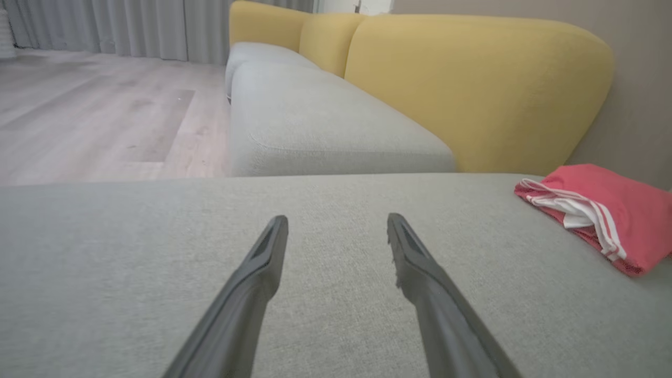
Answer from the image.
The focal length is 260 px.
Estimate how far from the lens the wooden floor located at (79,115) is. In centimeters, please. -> 127.9 cm or so.
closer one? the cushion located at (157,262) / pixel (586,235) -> The cushion located at (157,262), by the look of it.
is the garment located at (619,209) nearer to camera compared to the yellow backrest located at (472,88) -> yes
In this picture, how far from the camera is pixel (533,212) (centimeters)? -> 35.7 cm from the camera.
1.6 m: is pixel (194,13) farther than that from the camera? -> yes
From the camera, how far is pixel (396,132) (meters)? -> Depth: 0.673 m.
